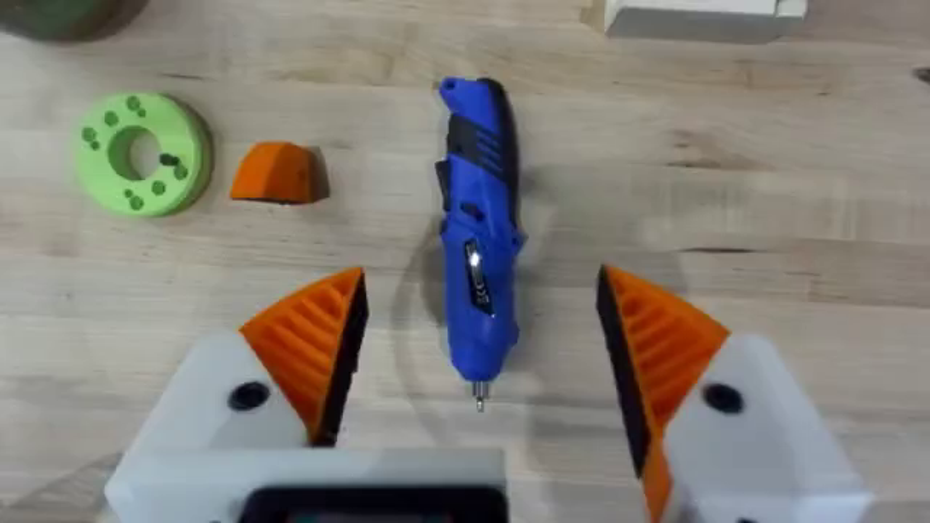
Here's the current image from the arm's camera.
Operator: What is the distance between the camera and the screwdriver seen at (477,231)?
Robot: About 34.5 centimeters
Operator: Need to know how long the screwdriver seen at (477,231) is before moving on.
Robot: About 19.9 centimeters
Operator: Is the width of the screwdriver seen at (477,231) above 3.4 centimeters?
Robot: Yes
